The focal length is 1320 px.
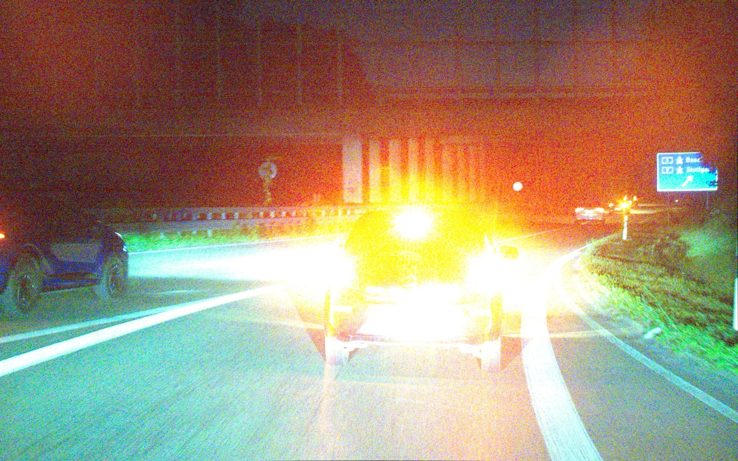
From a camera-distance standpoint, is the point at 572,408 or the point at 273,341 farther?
the point at 273,341

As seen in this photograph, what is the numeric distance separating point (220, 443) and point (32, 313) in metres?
9.58

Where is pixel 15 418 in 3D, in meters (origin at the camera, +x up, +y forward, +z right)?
(-1.35, 9.31, -2.48)

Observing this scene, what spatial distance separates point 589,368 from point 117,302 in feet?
28.5

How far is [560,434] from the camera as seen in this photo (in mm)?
9375

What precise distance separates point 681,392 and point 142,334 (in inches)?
251

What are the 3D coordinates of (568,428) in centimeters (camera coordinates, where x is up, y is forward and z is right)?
(-147, 958, 147)

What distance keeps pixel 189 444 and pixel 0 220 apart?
8.69 meters

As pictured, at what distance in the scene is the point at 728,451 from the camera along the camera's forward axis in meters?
9.01

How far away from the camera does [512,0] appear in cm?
6642

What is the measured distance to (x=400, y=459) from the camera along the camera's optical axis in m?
8.22

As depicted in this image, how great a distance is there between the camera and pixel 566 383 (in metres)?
12.0

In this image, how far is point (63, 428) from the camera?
9.01 meters

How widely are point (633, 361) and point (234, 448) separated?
6656 millimetres

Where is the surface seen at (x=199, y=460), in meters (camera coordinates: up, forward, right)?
(-1.40, 7.91, -1.00)

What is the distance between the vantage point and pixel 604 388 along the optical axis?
1176cm

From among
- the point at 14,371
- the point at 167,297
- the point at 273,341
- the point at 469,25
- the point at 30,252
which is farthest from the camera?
the point at 469,25

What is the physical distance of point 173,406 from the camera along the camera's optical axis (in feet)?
33.0

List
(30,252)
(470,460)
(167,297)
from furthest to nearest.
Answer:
(167,297) → (30,252) → (470,460)

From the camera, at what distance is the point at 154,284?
23331 mm

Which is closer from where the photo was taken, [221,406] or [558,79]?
[221,406]

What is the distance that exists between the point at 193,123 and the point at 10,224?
48.9 meters
